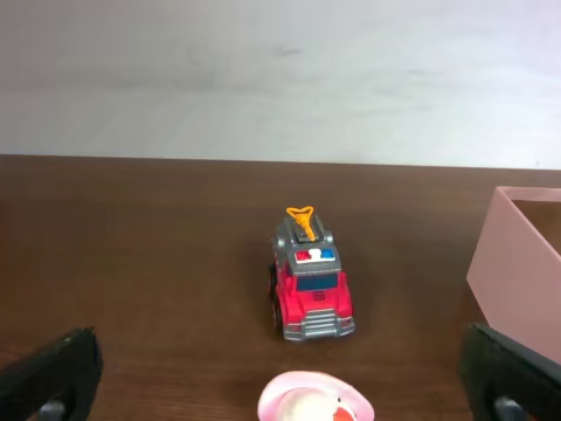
pixel of the red fire truck = 309,287
container (x, y) = 540,281
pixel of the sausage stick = no sausage stick in view
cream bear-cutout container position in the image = cream bear-cutout container not visible
